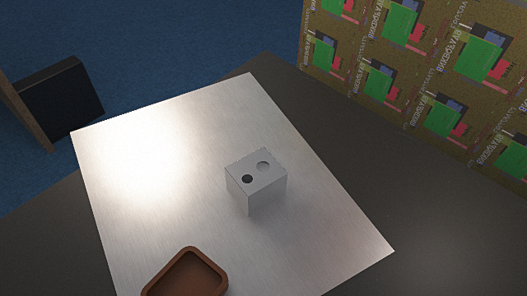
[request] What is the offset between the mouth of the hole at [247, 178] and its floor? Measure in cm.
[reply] About 1.6 cm.
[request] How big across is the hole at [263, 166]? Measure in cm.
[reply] About 2.4 cm.
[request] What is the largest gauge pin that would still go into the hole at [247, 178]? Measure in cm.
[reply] About 1.9 cm.
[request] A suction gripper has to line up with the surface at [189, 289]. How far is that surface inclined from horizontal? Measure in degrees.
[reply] About 0°.
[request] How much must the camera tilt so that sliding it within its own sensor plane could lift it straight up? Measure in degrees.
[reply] About 51°.
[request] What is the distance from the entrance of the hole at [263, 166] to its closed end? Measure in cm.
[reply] About 0.5 cm.
